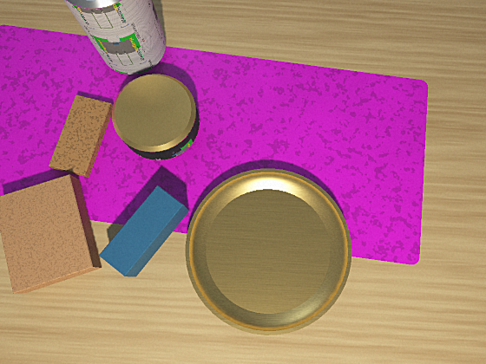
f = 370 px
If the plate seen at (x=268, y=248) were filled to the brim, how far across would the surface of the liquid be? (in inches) 6.2
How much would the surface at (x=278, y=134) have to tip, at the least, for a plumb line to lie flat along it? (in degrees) 90
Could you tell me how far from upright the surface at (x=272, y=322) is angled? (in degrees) 55
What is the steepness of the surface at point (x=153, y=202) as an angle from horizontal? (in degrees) 0
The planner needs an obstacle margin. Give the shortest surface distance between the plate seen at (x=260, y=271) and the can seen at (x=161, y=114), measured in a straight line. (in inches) 2.2
